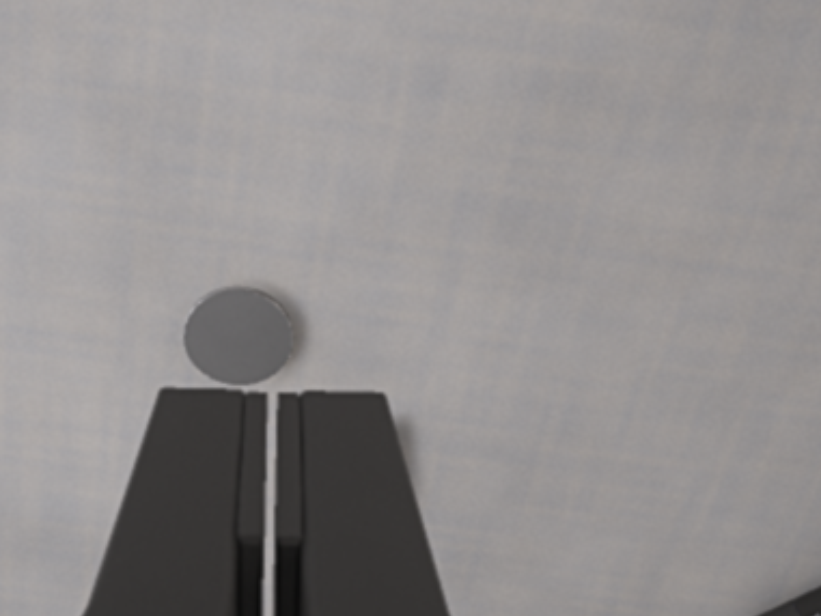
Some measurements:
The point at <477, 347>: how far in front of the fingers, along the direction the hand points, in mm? Roughly 92 mm
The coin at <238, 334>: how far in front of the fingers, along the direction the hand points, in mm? Roughly 91 mm
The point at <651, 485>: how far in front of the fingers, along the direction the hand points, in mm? Roughly 90 mm
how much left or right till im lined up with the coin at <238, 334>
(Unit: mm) 8 mm left
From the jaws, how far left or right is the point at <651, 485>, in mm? 81 mm right
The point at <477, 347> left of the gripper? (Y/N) N
